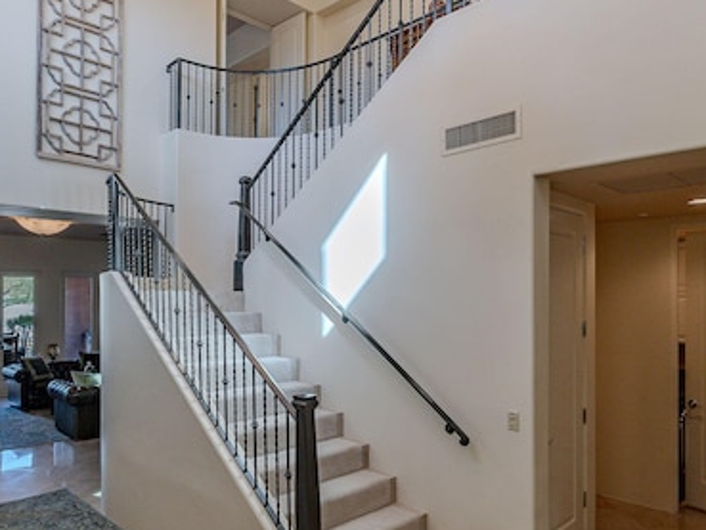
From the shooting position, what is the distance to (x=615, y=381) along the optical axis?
5070 millimetres

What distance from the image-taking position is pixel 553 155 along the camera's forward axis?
125 inches

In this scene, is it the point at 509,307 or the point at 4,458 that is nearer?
the point at 509,307

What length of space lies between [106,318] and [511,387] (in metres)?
3.26

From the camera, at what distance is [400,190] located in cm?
390

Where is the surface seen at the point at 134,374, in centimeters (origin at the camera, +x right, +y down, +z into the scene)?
(-169, 84, 391)

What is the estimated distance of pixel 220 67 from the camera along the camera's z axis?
700cm

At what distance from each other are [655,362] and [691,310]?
562 millimetres

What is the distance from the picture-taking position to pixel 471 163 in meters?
3.53

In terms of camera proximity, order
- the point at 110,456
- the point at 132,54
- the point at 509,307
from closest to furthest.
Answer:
the point at 509,307 < the point at 110,456 < the point at 132,54

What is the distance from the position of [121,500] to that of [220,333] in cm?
156

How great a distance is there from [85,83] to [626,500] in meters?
6.90

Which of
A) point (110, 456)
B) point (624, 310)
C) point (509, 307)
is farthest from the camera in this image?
point (624, 310)

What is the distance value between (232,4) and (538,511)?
8.14 m

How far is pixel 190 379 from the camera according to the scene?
138 inches

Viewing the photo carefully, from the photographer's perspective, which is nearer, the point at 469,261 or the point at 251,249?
the point at 469,261

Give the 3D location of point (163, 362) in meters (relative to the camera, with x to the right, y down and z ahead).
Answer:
(-1.35, 0.70, 3.63)

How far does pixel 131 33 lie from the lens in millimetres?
6239

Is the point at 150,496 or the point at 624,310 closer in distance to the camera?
the point at 150,496

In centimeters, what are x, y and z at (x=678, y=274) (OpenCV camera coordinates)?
(286, 11, 494)

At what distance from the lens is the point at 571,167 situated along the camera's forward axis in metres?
3.11

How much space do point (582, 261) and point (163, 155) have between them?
4.76 m

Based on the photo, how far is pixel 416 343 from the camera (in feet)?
12.2
